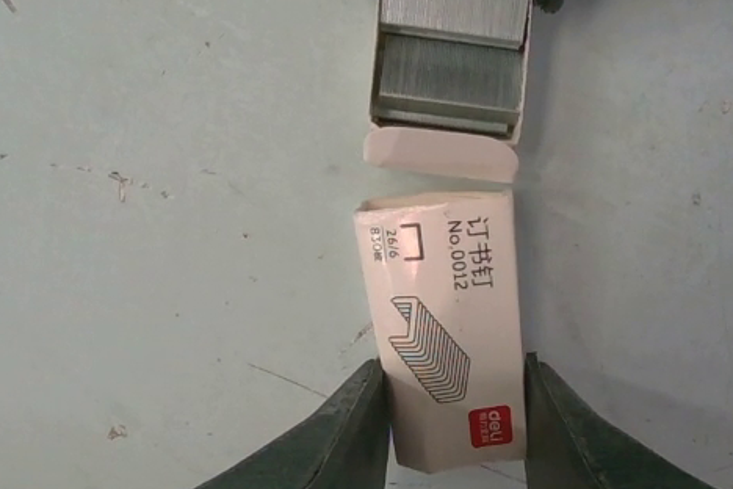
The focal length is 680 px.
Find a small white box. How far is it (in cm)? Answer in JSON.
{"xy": [434, 237], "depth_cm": 12.4}
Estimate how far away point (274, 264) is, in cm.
14.4
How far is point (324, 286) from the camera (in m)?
0.146
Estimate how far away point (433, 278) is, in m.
0.126
